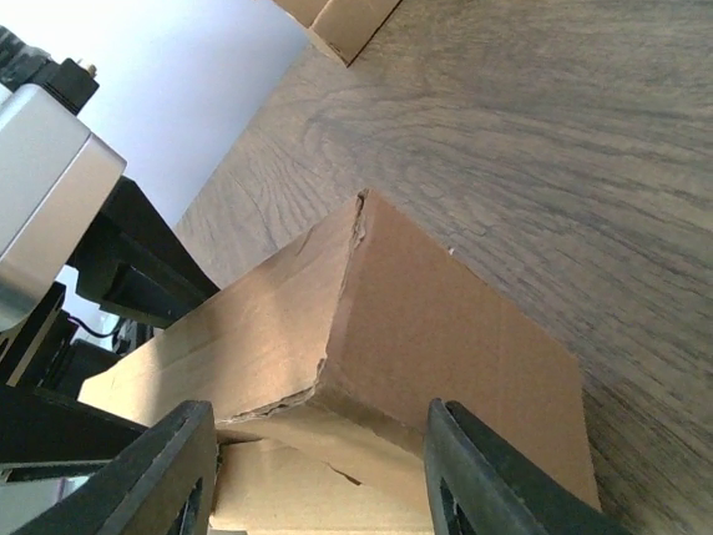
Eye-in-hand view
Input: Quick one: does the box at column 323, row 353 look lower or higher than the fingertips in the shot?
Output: higher
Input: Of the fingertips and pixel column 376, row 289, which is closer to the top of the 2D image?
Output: pixel column 376, row 289
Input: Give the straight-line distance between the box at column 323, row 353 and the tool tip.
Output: 1.5 cm
